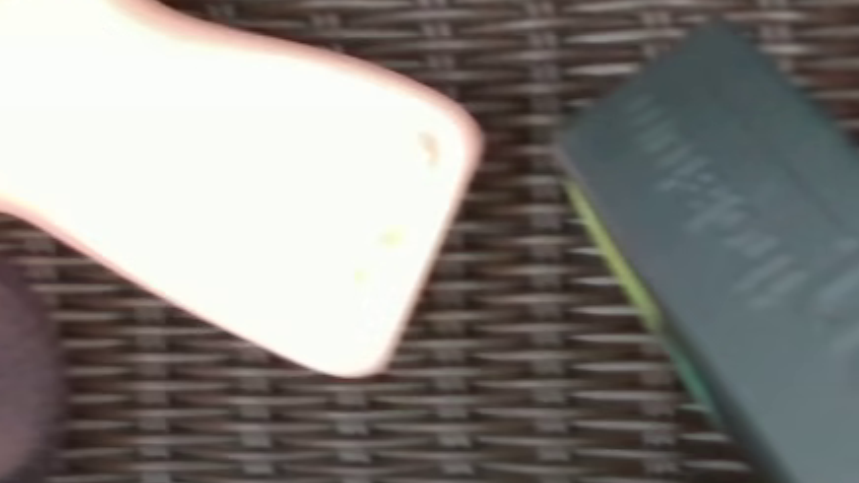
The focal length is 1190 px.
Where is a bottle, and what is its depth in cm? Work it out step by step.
Pixel: (272, 184)
Edges: (86, 253), (191, 18)
Size in pixels = √((191 - 86)² + (253 - 18)²) = 257 px
Physical size ≈ 4.5 cm
Depth = focal length · physical size / size in pixels = 1190 · 4.5 / 257 = 20.8 cm
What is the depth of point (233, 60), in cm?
20.5
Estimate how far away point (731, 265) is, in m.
0.159
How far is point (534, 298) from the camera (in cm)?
23.7
